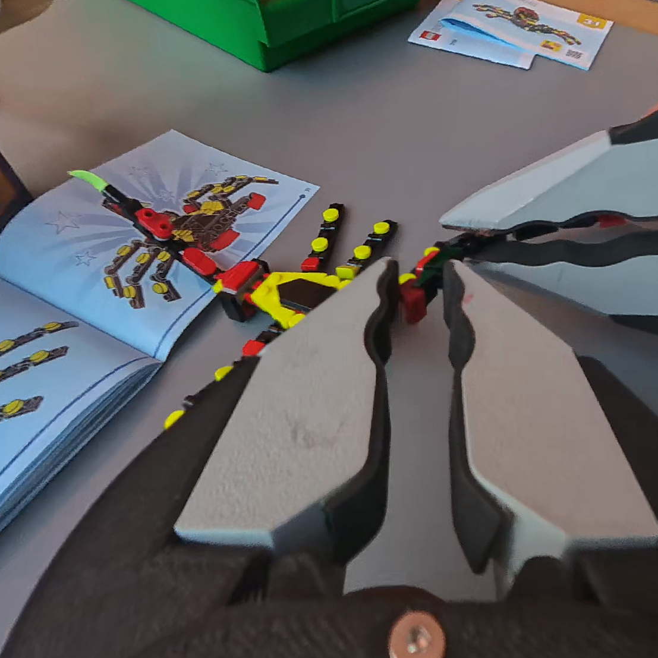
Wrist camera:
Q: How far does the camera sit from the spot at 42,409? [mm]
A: Looks like 201 millimetres.
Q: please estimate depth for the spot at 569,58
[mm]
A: Roughly 355 millimetres from the viewpoint.
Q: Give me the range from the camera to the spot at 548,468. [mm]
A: The spot at 548,468 sits about 68 millimetres away.
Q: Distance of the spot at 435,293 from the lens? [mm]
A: About 153 millimetres from the camera.
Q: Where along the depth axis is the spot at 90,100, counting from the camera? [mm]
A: The camera is 350 millimetres from the spot at 90,100.
